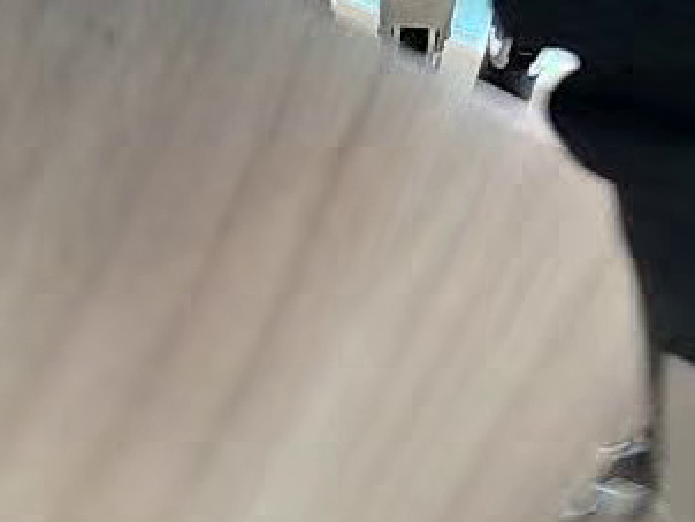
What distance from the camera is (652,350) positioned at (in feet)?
0.288

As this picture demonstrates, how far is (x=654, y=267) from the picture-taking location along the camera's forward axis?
7.8cm

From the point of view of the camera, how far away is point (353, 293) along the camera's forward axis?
151 mm

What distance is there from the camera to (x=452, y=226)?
0.489 ft

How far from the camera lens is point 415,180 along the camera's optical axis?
0.454 feet

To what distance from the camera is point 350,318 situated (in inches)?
6.09

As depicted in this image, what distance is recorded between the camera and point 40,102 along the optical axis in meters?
0.107

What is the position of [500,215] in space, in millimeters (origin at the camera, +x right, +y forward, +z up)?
(33, 152, 10)

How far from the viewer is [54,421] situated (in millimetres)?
127

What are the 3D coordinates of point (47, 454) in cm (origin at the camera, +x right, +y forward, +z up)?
(-5.4, 12.7, -3.5)

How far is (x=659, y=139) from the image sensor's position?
0.065m
